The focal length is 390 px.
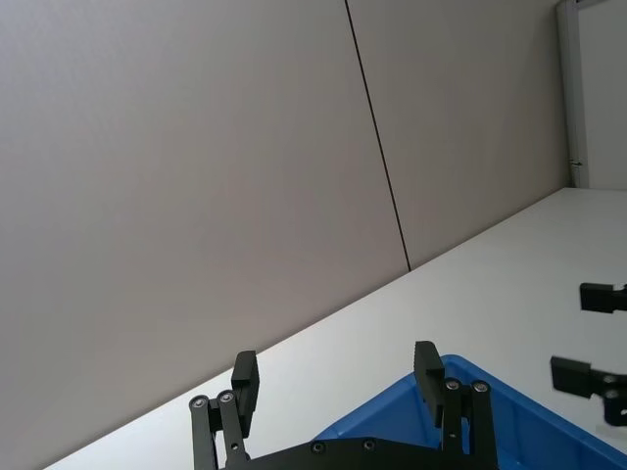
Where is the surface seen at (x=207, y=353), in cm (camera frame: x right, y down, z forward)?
(-14.7, 16.9, 52.3)

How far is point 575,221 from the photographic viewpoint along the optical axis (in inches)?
26.08

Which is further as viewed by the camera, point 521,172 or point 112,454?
point 521,172

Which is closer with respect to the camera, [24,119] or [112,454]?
[24,119]

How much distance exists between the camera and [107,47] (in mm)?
424

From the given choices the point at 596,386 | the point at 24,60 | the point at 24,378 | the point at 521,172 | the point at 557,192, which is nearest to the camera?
the point at 596,386

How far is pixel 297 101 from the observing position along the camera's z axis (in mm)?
532

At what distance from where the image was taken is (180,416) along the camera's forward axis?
1.522 feet

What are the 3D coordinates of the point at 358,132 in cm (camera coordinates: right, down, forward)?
(6.4, -14.6, 58.1)

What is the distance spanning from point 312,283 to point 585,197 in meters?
0.573

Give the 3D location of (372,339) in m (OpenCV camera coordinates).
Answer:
(0.076, 0.146, 0.512)

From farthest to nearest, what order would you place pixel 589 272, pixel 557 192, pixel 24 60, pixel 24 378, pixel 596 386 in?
1. pixel 557 192
2. pixel 589 272
3. pixel 24 378
4. pixel 24 60
5. pixel 596 386

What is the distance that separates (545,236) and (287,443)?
0.528 metres

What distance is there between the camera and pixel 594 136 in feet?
2.317

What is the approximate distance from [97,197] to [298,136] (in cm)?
26.4

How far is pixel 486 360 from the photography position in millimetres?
422

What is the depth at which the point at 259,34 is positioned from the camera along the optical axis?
49.6cm

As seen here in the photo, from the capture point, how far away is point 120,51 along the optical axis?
43.0 centimetres

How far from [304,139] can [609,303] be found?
40.0 centimetres

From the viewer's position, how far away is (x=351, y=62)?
1.836 ft

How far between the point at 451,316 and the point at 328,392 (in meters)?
0.192

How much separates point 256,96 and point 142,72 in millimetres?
137

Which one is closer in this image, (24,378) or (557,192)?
(24,378)
